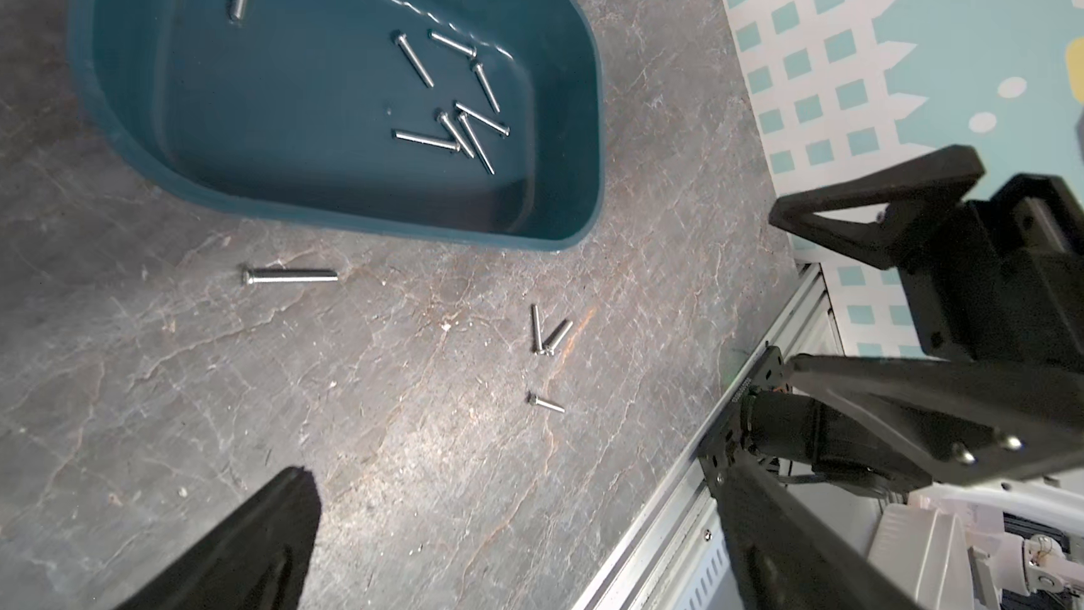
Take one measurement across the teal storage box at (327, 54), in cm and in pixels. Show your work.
Actual size ≈ 25.1 cm
Endpoints: (68, 32), (599, 79)
Size in pixels = √((599 - 68)² + (79 - 32)²) = 533 px
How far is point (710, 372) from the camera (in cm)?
43.7
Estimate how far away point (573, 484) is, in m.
0.31
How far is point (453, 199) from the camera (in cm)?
27.2
